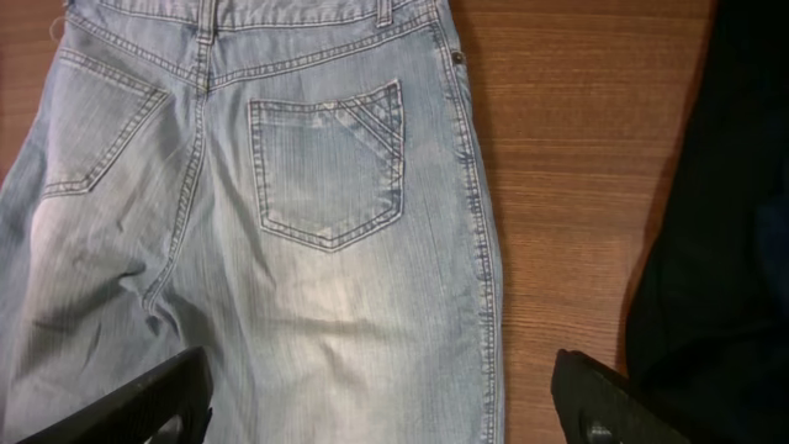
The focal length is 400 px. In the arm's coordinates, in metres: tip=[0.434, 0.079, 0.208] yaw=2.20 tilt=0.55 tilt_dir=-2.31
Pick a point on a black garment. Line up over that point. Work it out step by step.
Black garment: at (708, 328)
Where the gripper would land: (424, 300)
Offset right in the image ≈ 0.187 m
Offset up in the image ≈ -0.016 m
Image right, in the arm's axes = (cos(yaw), sin(yaw)) = (cos(2.20), sin(2.20)) = (-0.589, 0.808)
Image up, in the arm's axes = (-sin(yaw), cos(yaw)) = (-0.808, -0.589)
Move = offset right · image right + offset up · image up = 0.187 · (-0.589, 0.808) + (-0.016) · (-0.808, -0.589) = (-0.097, 0.161) m
New position = tip + move = (0.434, 0.079) + (-0.097, 0.161) = (0.337, 0.240) m
Distance to move = √((-0.097)² + 0.161²) = 0.188 m
Lined up before the move (within 0.02 m)? 0.188 ≥ 0.02, so no
